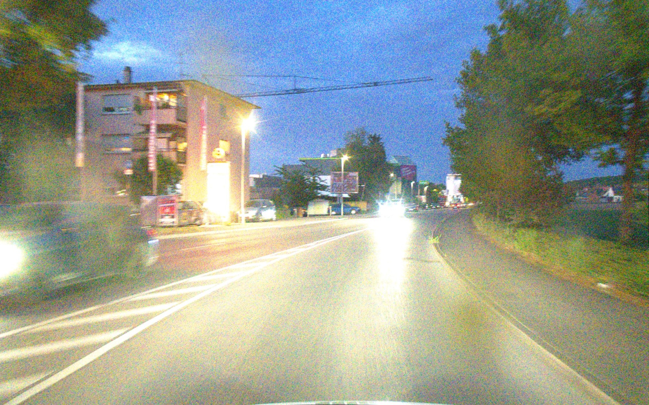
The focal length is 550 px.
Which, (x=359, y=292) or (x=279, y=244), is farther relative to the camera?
(x=279, y=244)

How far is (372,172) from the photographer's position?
73.3 meters

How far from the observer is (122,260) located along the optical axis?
9.85 meters

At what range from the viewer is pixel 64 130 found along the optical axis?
37496mm

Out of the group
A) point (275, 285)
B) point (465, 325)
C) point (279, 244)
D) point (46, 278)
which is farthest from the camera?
point (279, 244)

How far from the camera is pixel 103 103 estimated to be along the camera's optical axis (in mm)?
42759

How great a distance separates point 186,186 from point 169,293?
33.3 m

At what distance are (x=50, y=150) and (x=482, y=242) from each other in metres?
31.9

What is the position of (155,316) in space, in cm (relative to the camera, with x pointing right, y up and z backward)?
(-219, -140, -686)

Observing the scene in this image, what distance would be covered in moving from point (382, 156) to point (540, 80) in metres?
63.8

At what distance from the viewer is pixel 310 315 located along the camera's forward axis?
710 cm

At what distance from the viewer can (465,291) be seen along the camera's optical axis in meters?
9.26

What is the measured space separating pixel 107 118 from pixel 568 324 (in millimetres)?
42149

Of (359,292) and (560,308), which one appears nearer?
(560,308)

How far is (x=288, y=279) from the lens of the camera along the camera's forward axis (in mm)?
10346

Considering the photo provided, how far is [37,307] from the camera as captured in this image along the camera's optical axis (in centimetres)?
746

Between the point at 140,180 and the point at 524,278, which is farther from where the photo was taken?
the point at 140,180

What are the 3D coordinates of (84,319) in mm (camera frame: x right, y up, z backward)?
(-2995, -1404, -6656)

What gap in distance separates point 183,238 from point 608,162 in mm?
14960

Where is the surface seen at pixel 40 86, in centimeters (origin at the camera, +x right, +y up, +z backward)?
(-836, 310, -1577)

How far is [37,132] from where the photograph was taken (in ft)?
118

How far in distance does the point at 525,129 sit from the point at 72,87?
1707 centimetres

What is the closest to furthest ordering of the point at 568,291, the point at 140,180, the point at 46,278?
the point at 46,278 → the point at 568,291 → the point at 140,180
